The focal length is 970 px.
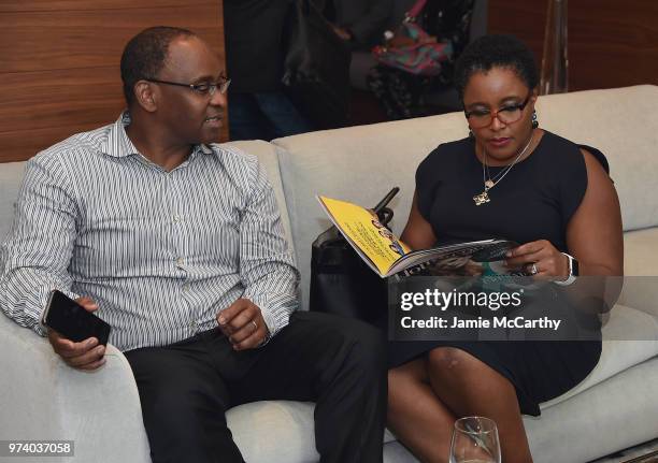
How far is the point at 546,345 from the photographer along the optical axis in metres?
2.16

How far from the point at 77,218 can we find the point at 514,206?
99cm

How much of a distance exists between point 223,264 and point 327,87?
1477mm

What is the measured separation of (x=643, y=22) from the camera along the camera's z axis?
409 cm

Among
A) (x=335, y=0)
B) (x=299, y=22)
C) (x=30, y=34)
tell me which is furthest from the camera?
(x=335, y=0)

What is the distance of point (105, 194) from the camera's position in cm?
212

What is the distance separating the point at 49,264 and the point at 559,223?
1137mm

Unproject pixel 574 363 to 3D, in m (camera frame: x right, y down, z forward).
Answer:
(0.56, 0.30, 2.20)

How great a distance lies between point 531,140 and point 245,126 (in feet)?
5.24

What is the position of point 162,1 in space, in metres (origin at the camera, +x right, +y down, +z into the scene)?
(-0.53, -0.73, 3.08)

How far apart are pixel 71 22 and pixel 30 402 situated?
1474 millimetres

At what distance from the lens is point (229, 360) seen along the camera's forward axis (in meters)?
2.12

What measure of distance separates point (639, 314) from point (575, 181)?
1.54ft

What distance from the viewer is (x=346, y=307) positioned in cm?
231

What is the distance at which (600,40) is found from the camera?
436 cm

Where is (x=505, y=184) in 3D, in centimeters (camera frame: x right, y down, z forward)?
(42, -11, 230)

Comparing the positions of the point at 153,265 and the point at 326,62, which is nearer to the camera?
the point at 153,265

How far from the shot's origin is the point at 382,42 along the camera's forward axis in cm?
646

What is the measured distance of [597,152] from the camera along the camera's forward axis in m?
2.29

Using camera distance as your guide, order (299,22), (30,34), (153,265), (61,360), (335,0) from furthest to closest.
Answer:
(335,0)
(299,22)
(30,34)
(153,265)
(61,360)

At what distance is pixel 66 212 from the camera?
2.07 m

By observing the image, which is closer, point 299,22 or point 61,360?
point 61,360
